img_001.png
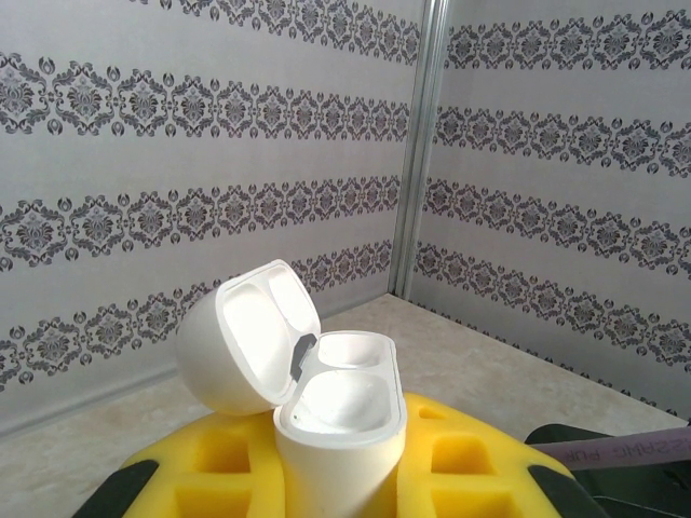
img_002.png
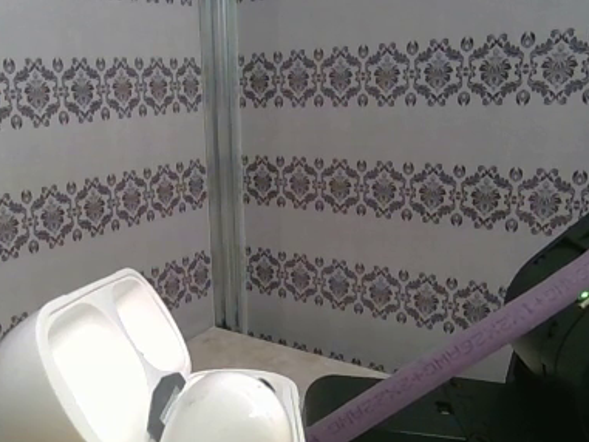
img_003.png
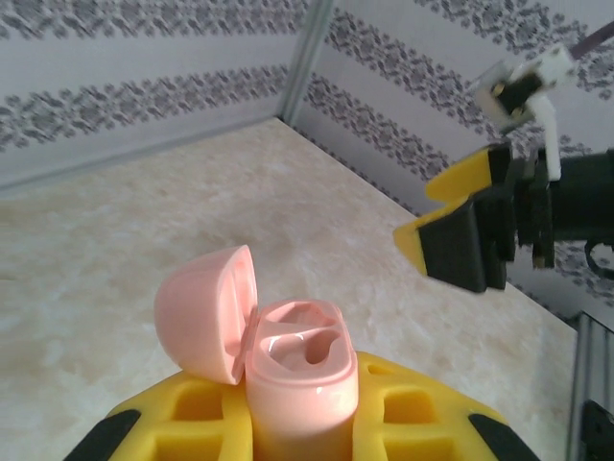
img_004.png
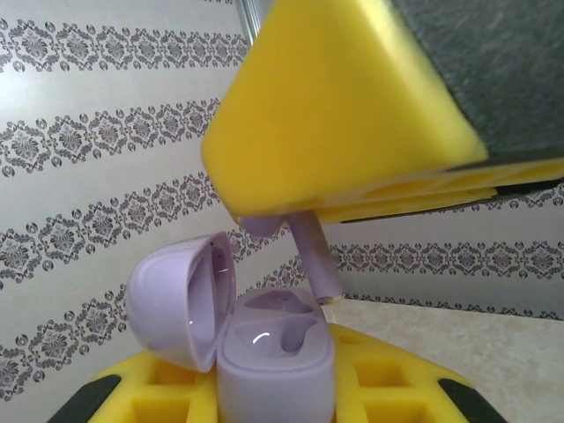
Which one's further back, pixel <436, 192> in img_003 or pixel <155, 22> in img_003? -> pixel <155, 22> in img_003
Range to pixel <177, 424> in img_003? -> 58 millimetres
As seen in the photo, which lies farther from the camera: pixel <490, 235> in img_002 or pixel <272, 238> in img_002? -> pixel <272, 238> in img_002
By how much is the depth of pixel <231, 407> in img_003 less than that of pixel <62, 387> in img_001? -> 430 millimetres
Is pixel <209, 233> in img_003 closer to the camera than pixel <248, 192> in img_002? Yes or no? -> yes
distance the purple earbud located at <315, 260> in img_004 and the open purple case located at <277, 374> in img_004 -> 26 millimetres
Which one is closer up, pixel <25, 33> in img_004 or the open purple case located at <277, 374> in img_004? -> the open purple case located at <277, 374> in img_004
